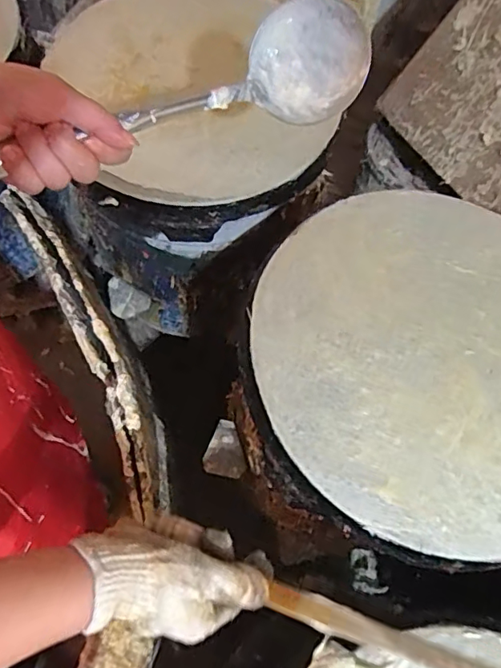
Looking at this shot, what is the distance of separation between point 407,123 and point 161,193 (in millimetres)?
829

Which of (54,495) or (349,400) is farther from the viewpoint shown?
(54,495)

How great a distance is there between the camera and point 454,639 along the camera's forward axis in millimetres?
467

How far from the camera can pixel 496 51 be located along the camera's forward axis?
106.1cm

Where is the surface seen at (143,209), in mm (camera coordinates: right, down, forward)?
(-126, -147, 601)

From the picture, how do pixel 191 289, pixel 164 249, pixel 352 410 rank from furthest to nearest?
pixel 191 289 → pixel 164 249 → pixel 352 410

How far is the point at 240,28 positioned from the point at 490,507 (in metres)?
0.65

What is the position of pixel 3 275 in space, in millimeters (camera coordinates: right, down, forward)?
(-463, -114, 962)

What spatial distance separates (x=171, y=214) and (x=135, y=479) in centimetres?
29.4

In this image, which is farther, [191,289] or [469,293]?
[191,289]

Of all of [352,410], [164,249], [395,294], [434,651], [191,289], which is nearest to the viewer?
[434,651]

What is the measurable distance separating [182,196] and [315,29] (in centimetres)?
24.0

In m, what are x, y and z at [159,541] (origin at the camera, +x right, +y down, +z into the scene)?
(-0.071, 0.155, 0.417)

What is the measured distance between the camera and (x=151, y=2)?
2.410 ft

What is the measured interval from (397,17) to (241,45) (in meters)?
1.14

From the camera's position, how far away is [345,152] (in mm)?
1752

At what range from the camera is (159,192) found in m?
0.59

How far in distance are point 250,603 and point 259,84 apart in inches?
16.30

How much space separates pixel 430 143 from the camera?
1.18 m

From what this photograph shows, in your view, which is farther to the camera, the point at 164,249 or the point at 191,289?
the point at 191,289

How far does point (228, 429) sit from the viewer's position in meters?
0.79

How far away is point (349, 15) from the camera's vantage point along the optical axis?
0.40 meters

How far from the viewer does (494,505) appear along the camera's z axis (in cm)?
50.7
